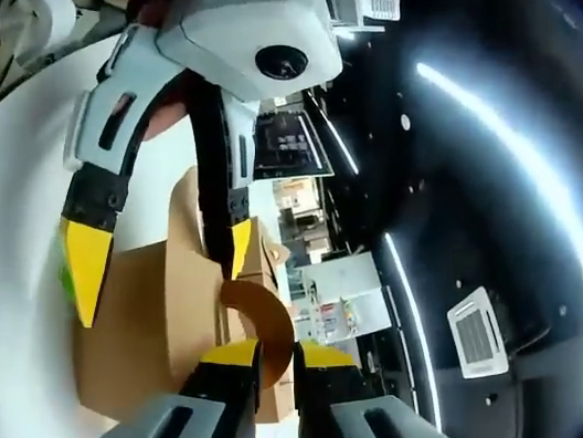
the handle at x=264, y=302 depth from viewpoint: 130 mm
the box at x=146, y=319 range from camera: 86 mm
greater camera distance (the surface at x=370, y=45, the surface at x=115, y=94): the surface at x=370, y=45
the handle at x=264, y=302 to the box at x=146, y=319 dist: 68 mm
